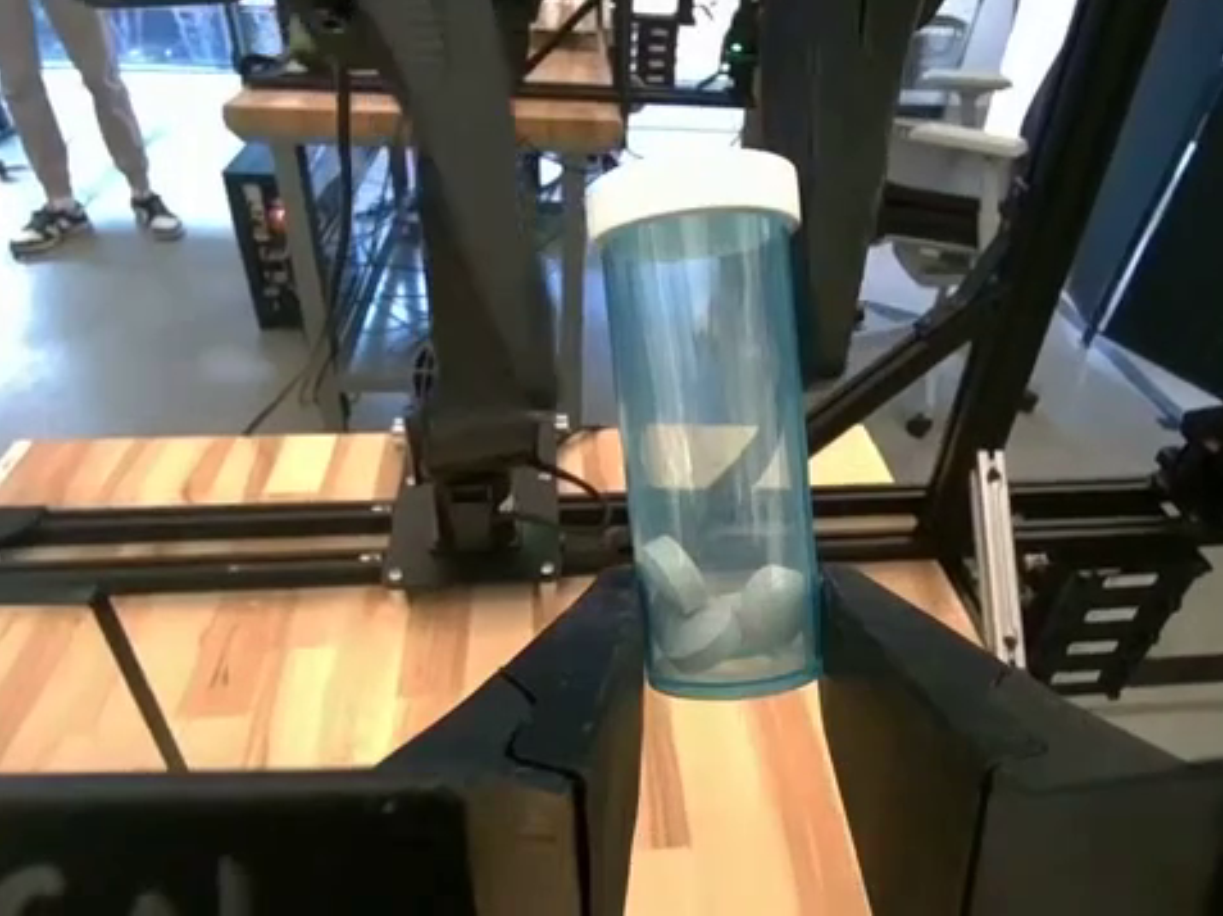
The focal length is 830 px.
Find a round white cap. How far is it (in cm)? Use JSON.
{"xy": [716, 180], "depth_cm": 9.2}
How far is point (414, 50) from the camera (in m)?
0.10
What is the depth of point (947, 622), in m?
0.60
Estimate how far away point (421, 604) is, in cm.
59.6
